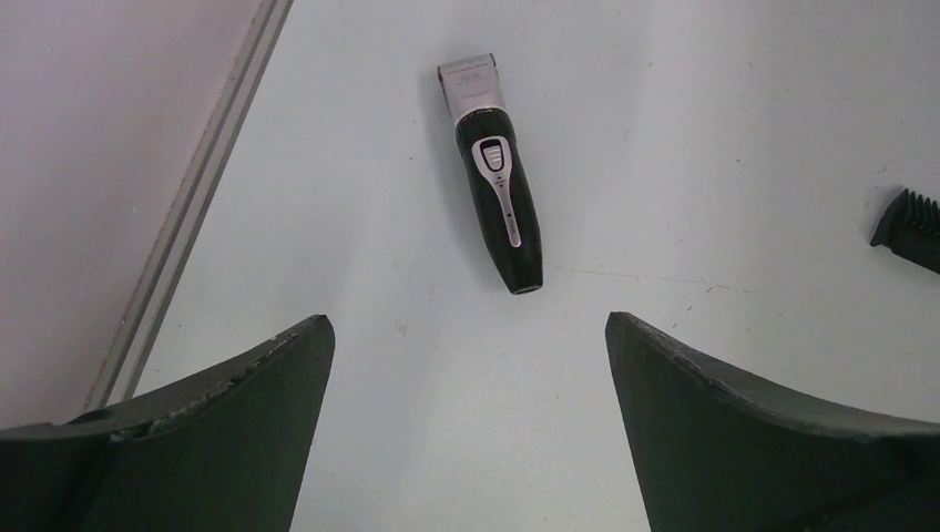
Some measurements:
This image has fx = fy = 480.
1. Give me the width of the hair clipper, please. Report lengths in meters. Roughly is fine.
0.04
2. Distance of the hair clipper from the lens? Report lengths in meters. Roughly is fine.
0.34
